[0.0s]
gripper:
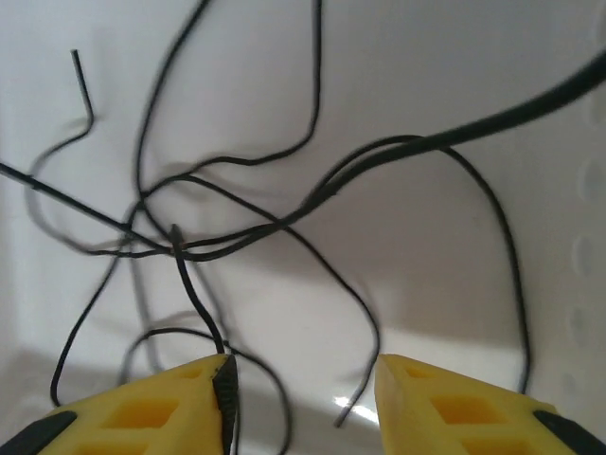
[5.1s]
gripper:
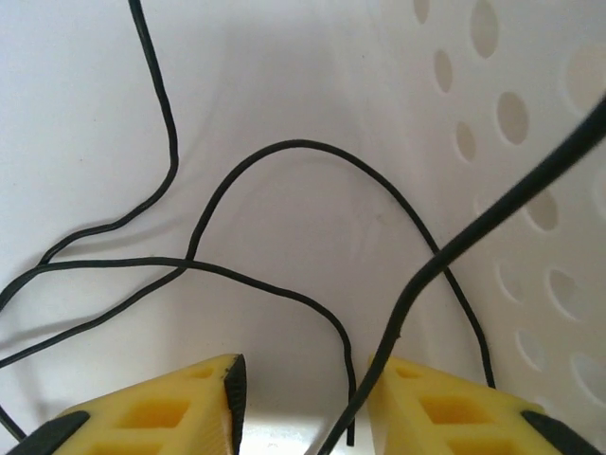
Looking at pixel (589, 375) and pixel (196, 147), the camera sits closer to pixel (589, 375).
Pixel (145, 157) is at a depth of 94 millimetres.
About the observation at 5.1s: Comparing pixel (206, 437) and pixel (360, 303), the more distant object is pixel (360, 303).
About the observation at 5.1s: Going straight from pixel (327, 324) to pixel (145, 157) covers 64 millimetres.
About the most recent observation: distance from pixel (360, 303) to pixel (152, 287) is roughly 54 millimetres
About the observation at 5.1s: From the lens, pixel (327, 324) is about 98 millimetres away.
